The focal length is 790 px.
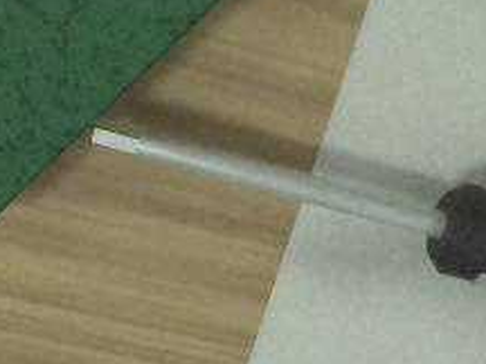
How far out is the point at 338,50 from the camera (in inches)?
7.17

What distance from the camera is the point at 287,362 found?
22.2 cm

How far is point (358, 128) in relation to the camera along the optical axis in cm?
19.1

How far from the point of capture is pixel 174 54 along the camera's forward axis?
0.184 meters

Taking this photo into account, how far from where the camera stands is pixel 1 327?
219 mm

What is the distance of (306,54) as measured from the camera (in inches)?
7.20
